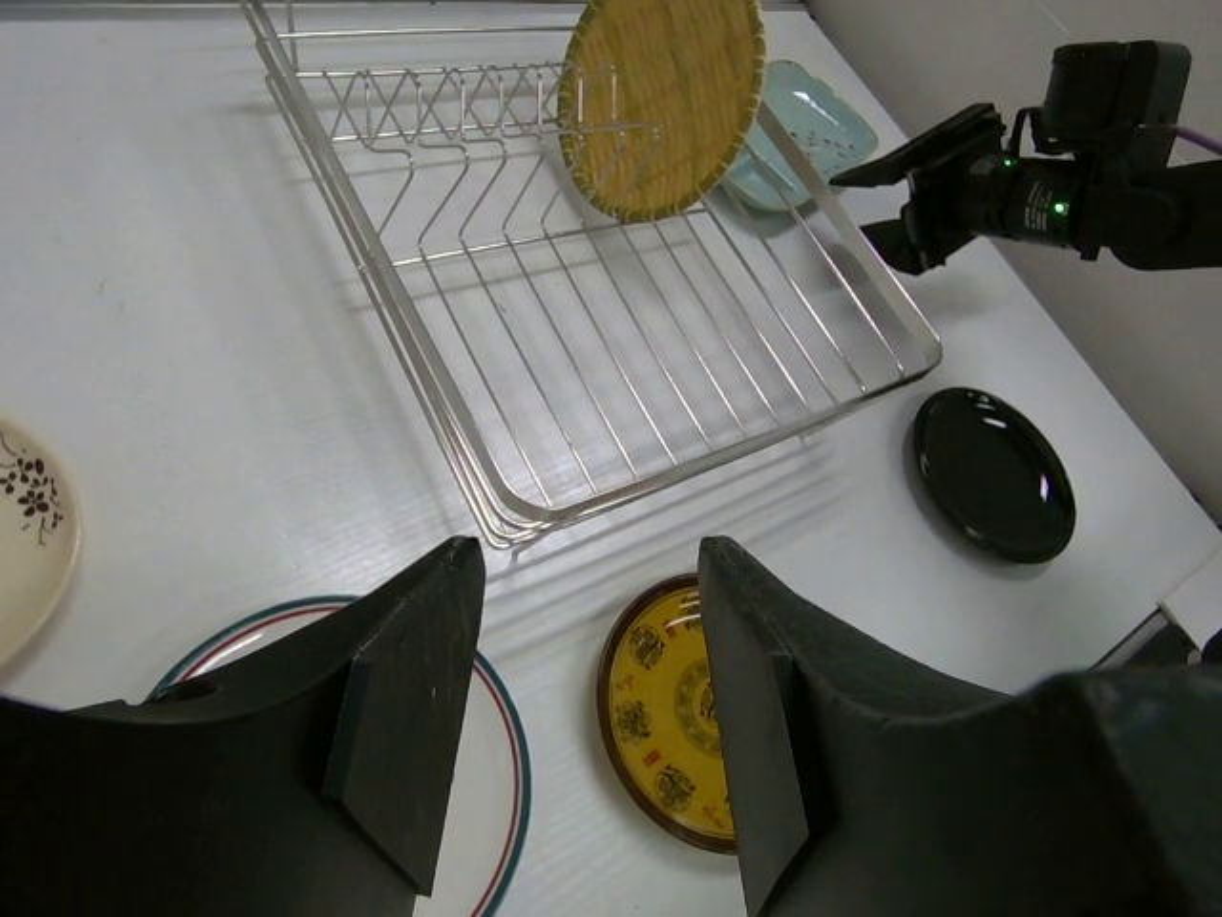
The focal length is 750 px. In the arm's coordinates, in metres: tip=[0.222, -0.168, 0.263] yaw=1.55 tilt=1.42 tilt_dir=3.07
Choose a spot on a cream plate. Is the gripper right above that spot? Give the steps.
Cream plate: at (41, 520)
Where the gripper would land: (434, 752)
Offset right in the image ~ -0.195 m
Offset up in the image ~ 0.092 m
Image right, in the arm's axes = (cos(yaw), sin(yaw)) = (cos(1.55), sin(1.55)) = (0.021, 1.000)
Image up, in the arm's axes = (-sin(yaw), cos(yaw)) = (-1.000, 0.021)
Move = offset right * image right + offset up * image up = -0.195 * (0.021, 1.000) + 0.092 * (-1.000, 0.021) = (-0.096, -0.193) m
New position = tip + move = (0.222, -0.168) + (-0.096, -0.193) = (0.126, -0.361) m
Distance to move = sqrt((-0.096)**2 + (-0.193)**2) = 0.216 m
Lined up (within 0.02 m)? 0.216 >= 0.02, so no
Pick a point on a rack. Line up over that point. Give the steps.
Rack: at (592, 358)
Where the gripper would land: (434, 752)
Offset right in the image ~ 0.076 m
Offset up in the image ~ 0.257 m
Image right, in the arm's axes = (cos(yaw), sin(yaw)) = (cos(1.55), sin(1.55)) = (0.021, 1.000)
Image up, in the arm's axes = (-sin(yaw), cos(yaw)) = (-1.000, 0.021)
Move = offset right * image right + offset up * image up = 0.076 * (0.021, 1.000) + 0.257 * (-1.000, 0.021) = (-0.255, 0.081) m
New position = tip + move = (0.222, -0.168) + (-0.255, 0.081) = (-0.033, -0.087) m
Distance to move = sqrt((-0.255)**2 + 0.081**2) = 0.268 m
Lined up before moving (within 0.02 m)? 0.268 >= 0.02, so no
